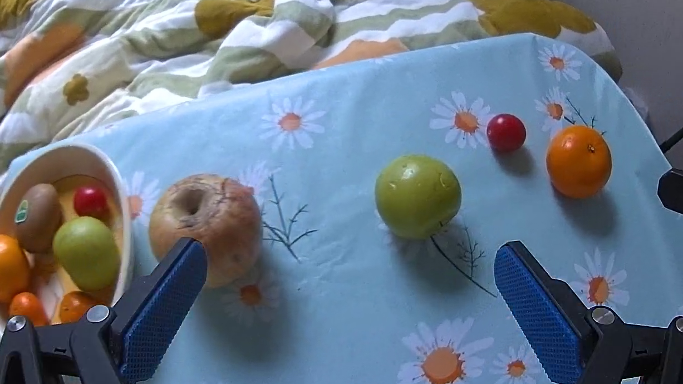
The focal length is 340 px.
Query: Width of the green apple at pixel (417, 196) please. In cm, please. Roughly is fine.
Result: Looks like 5 cm.
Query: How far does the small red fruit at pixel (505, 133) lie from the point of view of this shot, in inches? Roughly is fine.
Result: Estimated at 10 in.
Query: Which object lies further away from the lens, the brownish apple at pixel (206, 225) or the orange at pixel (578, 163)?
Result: My answer is the orange.
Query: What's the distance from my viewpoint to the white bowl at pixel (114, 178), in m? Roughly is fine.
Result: Depth: 0.21 m.
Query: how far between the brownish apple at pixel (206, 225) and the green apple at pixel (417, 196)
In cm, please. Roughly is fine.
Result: Around 12 cm.
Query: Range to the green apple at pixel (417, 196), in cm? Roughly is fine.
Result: 19 cm, roughly.
